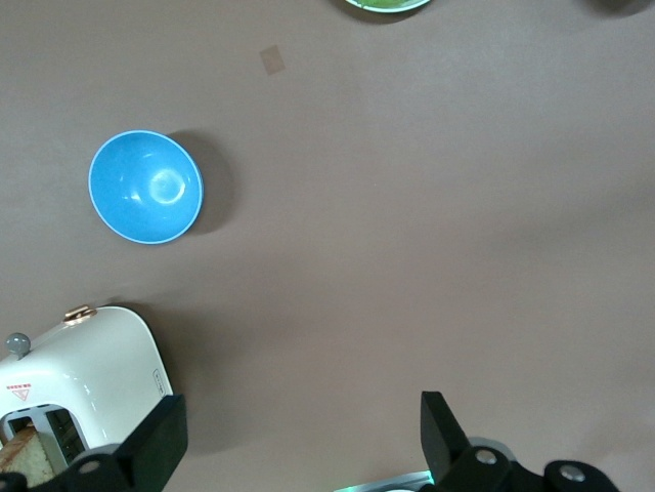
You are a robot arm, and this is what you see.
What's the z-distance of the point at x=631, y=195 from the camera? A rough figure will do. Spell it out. five hundred twenty-seven millimetres
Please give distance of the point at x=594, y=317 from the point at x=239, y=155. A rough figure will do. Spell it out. five hundred forty-five millimetres
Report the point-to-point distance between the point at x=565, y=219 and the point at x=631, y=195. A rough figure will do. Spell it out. ninety-two millimetres
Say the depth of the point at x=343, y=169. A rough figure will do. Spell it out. five hundred eighteen millimetres
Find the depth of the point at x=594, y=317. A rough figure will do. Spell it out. five hundred sixty-six millimetres
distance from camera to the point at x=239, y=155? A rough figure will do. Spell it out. five hundred fourteen millimetres
